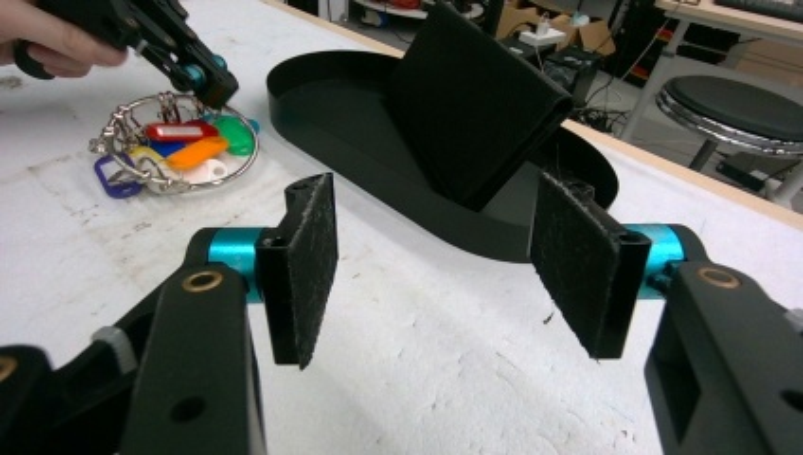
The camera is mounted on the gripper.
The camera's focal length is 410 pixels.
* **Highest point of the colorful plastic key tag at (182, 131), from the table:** 2 cm
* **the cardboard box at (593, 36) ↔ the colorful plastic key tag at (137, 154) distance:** 210 cm
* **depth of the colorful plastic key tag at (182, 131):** 28 cm
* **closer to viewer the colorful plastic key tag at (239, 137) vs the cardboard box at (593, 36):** the colorful plastic key tag
